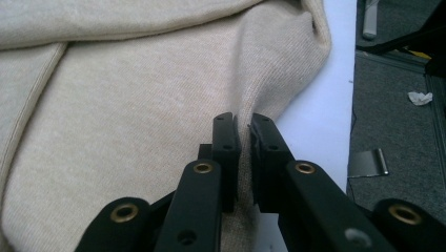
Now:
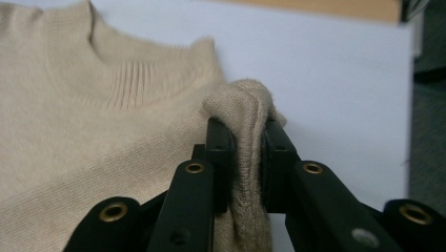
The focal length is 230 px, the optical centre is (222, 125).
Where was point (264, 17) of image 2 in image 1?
out of view
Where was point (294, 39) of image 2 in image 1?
out of view
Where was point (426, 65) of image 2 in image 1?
[380, 41]
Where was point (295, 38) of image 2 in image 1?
out of view
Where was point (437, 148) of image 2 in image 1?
[389, 99]
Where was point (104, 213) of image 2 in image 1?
on the gripper
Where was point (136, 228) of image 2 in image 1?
on the gripper
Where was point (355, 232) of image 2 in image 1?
on the gripper
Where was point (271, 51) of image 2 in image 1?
out of view
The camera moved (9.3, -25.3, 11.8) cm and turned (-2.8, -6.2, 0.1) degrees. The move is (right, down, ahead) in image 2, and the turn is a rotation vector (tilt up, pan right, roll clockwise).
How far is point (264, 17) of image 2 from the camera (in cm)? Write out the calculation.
Match in image 1: out of view, so can't triangulate
Estimated depth: about 21.1 cm
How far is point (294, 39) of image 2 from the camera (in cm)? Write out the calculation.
Match in image 1: out of view, so can't triangulate
Estimated depth: about 19.1 cm
